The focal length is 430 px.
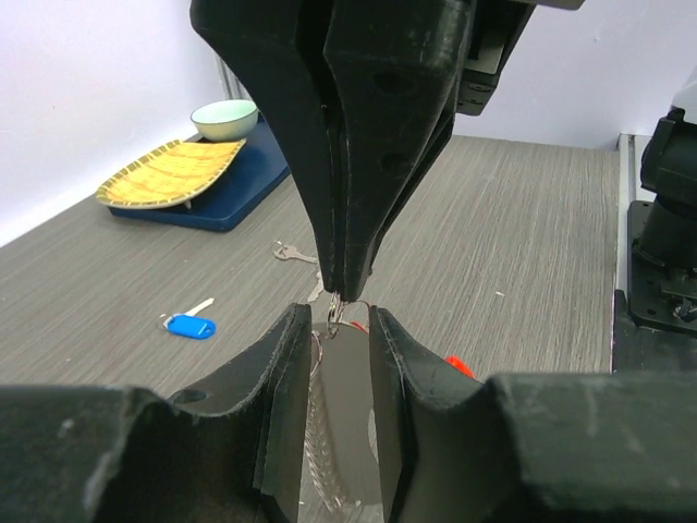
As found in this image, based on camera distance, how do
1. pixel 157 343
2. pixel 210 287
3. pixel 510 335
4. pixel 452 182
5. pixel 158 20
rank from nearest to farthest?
1. pixel 510 335
2. pixel 157 343
3. pixel 210 287
4. pixel 452 182
5. pixel 158 20

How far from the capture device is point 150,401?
3.5 centimetres

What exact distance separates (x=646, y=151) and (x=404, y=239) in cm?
23.7

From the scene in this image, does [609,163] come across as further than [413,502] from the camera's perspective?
Yes

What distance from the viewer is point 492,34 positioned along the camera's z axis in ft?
0.362

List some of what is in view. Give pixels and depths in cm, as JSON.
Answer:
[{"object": "blue mat", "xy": [207, 196], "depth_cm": 59.4}, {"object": "blue-headed key", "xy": [191, 324], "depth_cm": 40.3}, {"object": "plain silver key", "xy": [292, 252], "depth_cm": 48.4}]

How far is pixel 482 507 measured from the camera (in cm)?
4.0

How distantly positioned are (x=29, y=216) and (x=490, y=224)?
0.622m

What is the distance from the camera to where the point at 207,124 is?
2.217ft

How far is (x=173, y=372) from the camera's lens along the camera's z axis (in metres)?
0.365

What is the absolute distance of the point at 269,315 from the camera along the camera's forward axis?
40.9cm

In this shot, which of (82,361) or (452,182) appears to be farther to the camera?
(452,182)

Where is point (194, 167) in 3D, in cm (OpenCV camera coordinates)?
(-23.6, -14.7, 64.9)

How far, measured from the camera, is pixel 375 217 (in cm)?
12.8

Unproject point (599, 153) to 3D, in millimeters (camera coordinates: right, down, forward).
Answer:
(358, -158, 607)

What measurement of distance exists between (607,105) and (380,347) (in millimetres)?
682

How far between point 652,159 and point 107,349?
50.4cm

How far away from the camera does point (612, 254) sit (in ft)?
1.422
